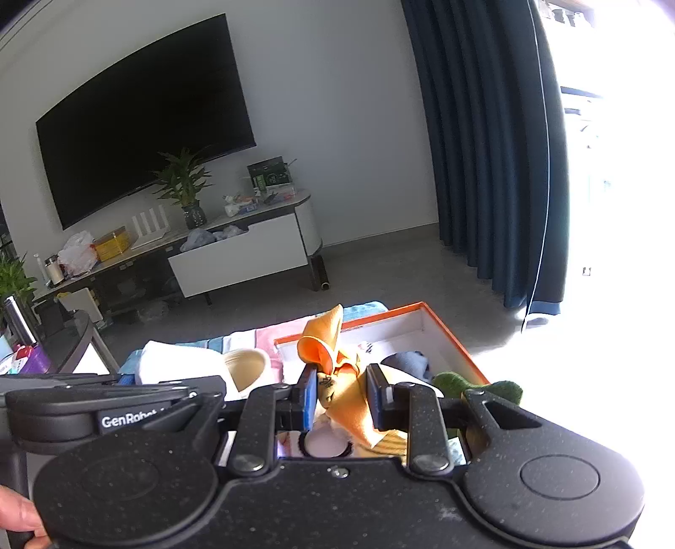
- depth to the point at x=476, y=447: 3 inches.
- front-most of the point at x=589, y=277, the point at x=301, y=183: The point at x=589, y=277.
- shallower of the point at x=346, y=356 and the point at x=426, y=333: The point at x=346, y=356.
- the point at x=136, y=64 observed depth: 41 inches.
- straight-line distance the point at x=476, y=447 to the point at x=136, y=64: 76 inches.
